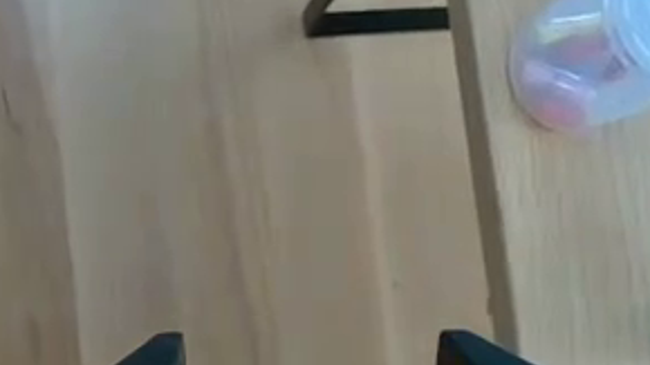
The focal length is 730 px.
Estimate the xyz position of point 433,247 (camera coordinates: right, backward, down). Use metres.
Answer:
(0.050, -0.343, 0.031)

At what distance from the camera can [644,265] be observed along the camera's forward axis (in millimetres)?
202

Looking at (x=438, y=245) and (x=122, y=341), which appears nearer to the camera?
(x=122, y=341)

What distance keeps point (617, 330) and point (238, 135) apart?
0.601 ft

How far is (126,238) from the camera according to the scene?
0.30 metres

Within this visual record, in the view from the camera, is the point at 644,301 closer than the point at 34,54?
Yes

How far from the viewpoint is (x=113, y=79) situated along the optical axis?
31.4 centimetres

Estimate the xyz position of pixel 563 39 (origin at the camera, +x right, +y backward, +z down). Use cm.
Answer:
(5.5, -17.7, -3.3)

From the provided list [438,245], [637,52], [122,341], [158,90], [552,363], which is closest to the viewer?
[637,52]

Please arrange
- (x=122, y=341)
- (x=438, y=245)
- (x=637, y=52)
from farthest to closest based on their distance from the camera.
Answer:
(x=438, y=245) → (x=122, y=341) → (x=637, y=52)

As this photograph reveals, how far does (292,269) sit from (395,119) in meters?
0.09

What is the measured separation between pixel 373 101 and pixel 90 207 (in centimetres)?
13.8

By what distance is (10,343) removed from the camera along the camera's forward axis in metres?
0.28

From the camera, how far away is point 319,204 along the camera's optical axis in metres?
0.33

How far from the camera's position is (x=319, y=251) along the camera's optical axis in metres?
0.33

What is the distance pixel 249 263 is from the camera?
0.32 m

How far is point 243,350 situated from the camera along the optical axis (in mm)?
311

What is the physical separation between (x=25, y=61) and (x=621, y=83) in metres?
0.24

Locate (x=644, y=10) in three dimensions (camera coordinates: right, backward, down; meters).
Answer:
(0.062, -0.152, -0.034)

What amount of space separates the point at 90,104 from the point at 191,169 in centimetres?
5.2

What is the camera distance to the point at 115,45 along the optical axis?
0.32m

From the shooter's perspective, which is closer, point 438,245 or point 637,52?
point 637,52
